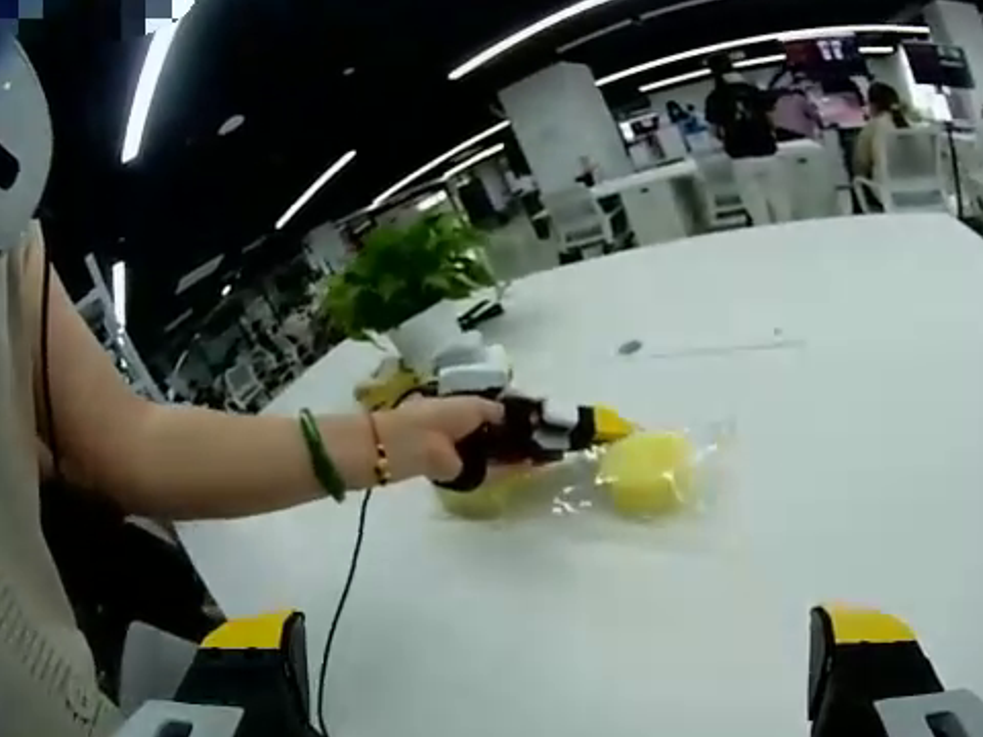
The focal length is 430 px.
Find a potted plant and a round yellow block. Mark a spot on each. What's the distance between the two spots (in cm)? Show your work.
Potted plant: pixel (396, 289), depth ≈ 69.7 cm
Round yellow block: pixel (646, 469), depth ≈ 34.9 cm
Difference across the image ≈ 44.9 cm
Depth difference = 69.7 - 34.9 = 34.8 cm
Straight-line distance = sqrt(difference across the image^2 + depth difference^2) = sqrt(44.9^2 + 34.8^2) = 56.8 cm
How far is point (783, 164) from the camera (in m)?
2.117
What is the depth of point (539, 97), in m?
4.477
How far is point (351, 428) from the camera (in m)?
0.302
